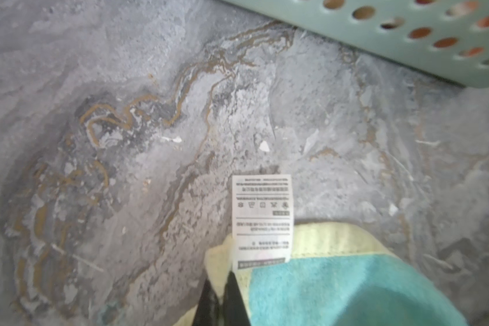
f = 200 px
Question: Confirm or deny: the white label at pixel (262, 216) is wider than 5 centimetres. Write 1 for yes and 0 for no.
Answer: 0

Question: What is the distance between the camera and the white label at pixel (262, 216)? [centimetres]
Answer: About 10.2 centimetres.

